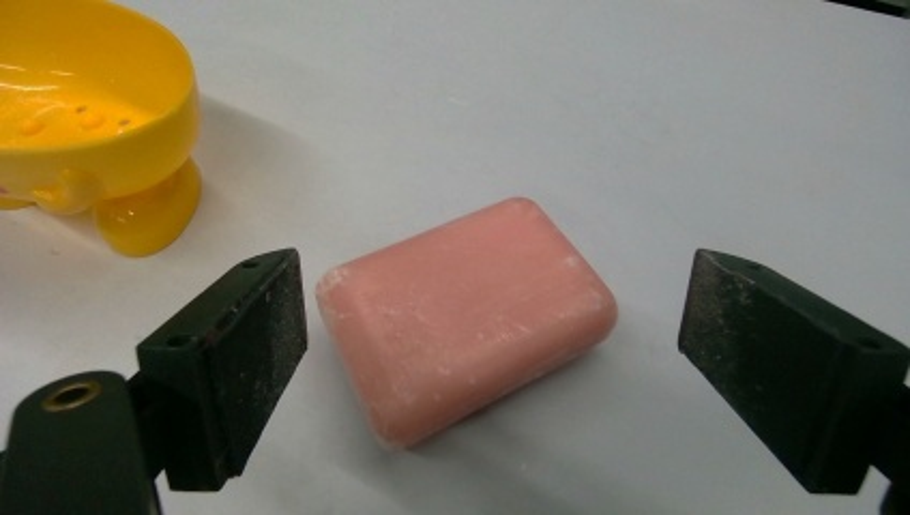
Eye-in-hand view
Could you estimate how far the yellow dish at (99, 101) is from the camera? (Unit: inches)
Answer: 7.0 in.
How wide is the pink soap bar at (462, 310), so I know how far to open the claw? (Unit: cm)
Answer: 5.2 cm.
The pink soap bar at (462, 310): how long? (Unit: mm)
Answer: 73 mm.
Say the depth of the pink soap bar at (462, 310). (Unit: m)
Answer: 0.128 m.
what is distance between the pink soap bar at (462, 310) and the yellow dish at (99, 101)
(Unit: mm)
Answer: 165 mm.
